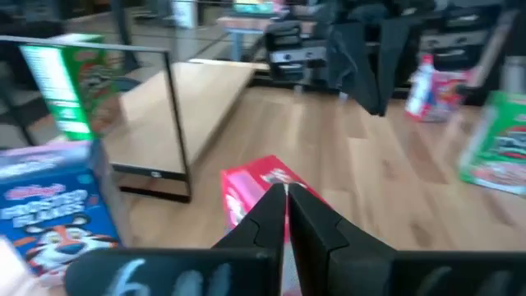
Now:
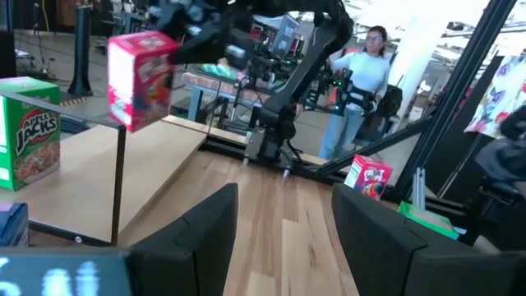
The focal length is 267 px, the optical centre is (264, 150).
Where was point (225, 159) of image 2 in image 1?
[277, 91]
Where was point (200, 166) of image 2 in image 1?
[253, 102]
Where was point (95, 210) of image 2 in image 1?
[165, 149]
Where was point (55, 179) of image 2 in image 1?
[124, 129]
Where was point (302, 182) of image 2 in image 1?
hidden
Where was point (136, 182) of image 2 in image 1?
[195, 121]
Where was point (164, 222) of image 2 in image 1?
[230, 155]
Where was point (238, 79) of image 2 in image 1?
[275, 11]
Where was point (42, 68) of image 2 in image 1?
hidden
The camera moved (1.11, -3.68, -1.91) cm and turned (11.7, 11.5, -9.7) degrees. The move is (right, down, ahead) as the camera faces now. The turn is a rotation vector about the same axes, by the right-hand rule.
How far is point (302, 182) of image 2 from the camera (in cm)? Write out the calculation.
Match in image 1: hidden, so can't triangulate
Depth ≈ 66.2 cm
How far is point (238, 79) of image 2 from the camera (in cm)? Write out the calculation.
Match in image 1: (275, 11)
Lens distortion: small
Corrected for the turn = (275, 11) rotated by (-11.7, -11.5, 9.7) degrees = (240, 73)
Parallax in y = 73 - 79 = -6 px, too small to triangulate
Depth ≈ 174.5 cm
